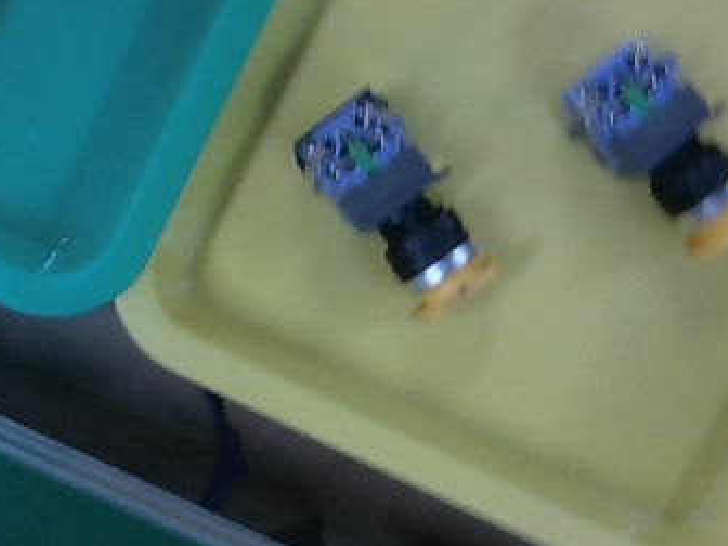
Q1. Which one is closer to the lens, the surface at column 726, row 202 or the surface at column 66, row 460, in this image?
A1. surface at column 66, row 460

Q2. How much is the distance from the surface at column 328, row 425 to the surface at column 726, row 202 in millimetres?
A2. 161

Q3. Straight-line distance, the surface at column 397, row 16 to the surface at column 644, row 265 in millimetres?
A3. 132

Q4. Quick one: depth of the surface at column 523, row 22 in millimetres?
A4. 376

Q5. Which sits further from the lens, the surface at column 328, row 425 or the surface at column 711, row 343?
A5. surface at column 711, row 343

